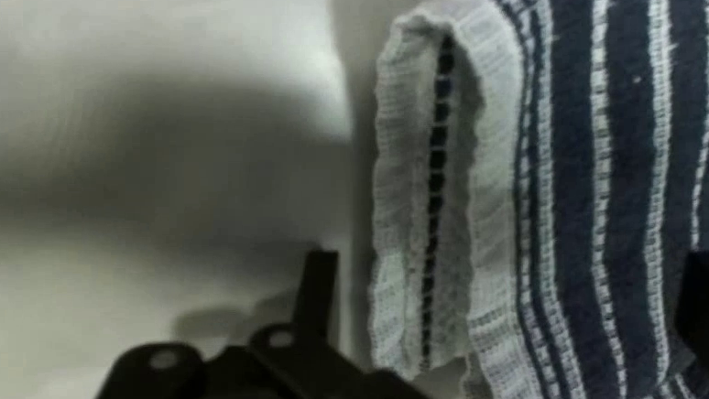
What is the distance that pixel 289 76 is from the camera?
13.8 cm

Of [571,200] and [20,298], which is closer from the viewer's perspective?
[20,298]

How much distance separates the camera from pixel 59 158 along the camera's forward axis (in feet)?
0.39

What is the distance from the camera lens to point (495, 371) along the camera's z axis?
0.572ft

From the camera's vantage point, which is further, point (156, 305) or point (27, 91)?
point (156, 305)

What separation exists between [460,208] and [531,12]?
0.152 ft

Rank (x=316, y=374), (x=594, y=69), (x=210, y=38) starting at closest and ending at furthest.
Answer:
(x=316, y=374) < (x=210, y=38) < (x=594, y=69)

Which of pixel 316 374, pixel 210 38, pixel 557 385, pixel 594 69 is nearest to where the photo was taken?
pixel 316 374

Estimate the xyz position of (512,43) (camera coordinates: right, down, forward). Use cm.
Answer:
(3.2, -3.2, 13.4)

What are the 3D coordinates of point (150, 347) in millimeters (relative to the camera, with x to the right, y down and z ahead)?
(-33, 24, 111)

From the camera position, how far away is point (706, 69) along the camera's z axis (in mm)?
175

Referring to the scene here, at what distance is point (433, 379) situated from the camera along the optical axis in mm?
203

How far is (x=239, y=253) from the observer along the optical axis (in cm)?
14.7

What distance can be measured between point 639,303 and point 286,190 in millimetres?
117

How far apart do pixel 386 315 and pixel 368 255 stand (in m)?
0.02

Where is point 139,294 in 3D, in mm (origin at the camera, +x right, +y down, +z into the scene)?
(-43, 19, 138)

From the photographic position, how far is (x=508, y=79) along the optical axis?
5.31 inches

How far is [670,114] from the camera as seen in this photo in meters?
0.17

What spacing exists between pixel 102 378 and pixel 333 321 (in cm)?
4.9

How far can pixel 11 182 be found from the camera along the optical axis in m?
0.12

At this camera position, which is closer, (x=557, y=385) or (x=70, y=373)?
(x=70, y=373)

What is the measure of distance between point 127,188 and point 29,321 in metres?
0.03

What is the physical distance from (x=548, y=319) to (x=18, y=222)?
0.13 m
